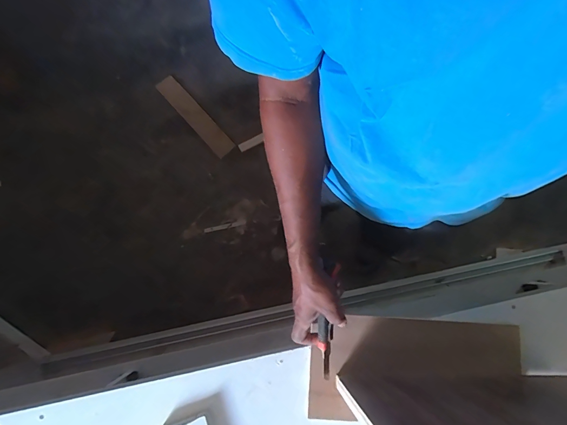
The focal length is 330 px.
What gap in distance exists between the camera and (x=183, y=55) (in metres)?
1.598

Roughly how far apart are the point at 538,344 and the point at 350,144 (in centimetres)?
52.7

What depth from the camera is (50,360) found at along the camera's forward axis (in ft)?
3.686

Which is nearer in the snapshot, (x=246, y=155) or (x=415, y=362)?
(x=415, y=362)

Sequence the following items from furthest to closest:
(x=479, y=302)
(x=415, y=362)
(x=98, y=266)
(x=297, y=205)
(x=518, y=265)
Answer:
(x=98, y=266) → (x=518, y=265) → (x=479, y=302) → (x=415, y=362) → (x=297, y=205)

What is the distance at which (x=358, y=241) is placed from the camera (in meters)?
1.335

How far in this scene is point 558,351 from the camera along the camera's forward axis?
1.916 feet

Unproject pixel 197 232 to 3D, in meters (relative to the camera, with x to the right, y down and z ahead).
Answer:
(-0.360, 0.082, 1.376)

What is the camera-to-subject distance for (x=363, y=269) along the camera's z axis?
1.320 metres

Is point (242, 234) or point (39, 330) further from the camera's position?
point (39, 330)

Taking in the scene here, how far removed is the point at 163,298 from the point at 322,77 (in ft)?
3.931

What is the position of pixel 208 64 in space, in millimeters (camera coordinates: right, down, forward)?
(-358, -701, 1563)

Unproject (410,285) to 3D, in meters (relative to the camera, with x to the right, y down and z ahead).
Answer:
(0.498, 0.286, 1.295)

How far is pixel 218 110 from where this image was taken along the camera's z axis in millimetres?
1492

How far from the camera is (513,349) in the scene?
1.878 ft

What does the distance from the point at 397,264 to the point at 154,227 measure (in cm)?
105.9

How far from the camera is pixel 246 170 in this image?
4.550 feet

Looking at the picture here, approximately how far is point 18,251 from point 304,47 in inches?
65.49

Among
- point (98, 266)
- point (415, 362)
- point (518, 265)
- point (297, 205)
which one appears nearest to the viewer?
point (297, 205)

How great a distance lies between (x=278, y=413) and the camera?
0.568 m

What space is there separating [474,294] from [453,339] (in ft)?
2.450

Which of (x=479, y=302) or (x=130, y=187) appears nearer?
(x=479, y=302)

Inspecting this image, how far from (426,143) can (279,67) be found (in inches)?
6.55
